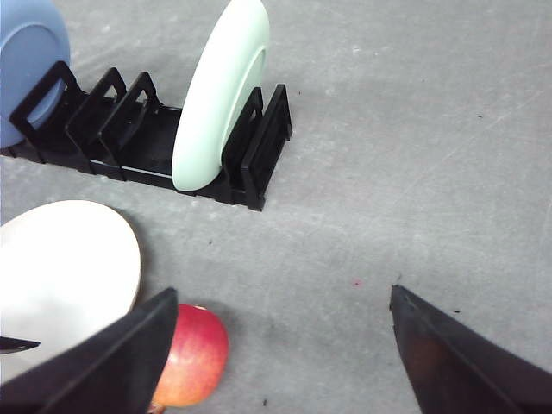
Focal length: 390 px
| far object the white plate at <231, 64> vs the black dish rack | The black dish rack. |
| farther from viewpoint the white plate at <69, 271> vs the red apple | The white plate. |
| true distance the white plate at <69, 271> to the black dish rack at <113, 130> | 16.1 centimetres. |
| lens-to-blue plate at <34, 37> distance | 44.0 centimetres. |
